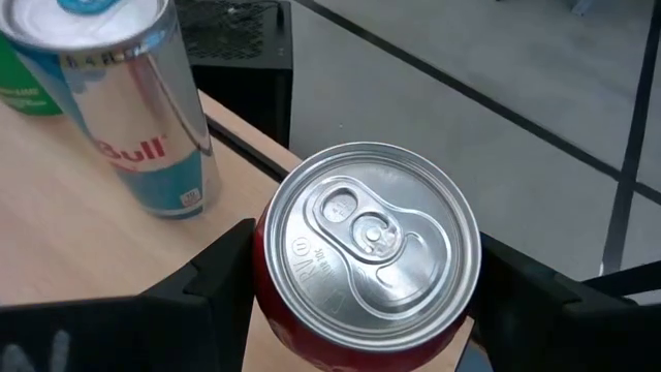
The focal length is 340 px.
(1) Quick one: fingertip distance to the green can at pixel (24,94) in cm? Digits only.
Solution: 24.1
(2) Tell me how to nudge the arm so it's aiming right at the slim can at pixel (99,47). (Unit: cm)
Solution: left 8.5; up 6.0
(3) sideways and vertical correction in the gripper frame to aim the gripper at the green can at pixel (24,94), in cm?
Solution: left 20.6; up 3.7
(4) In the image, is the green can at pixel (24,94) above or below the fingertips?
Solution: above
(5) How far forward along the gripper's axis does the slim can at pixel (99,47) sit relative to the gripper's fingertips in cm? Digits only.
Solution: 1.7
